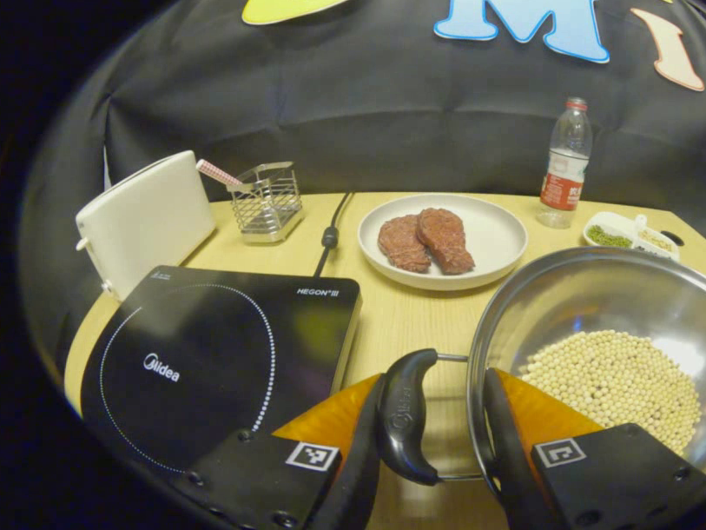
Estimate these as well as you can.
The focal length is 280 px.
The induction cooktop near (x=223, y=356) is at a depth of 176 mm.
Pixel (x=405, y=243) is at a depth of 330 mm.
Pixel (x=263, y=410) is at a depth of 140 mm.
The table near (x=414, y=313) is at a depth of 261 mm.
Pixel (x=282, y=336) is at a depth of 188 mm.
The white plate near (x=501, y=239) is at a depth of 321 mm.
